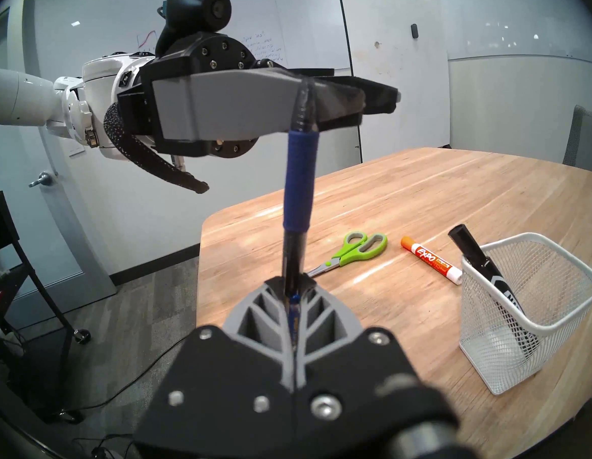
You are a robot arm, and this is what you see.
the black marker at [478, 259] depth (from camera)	18 cm
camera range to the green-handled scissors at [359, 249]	40 cm
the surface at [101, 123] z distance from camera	20 cm
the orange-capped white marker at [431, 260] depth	34 cm
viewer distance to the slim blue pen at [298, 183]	9 cm
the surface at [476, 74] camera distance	199 cm
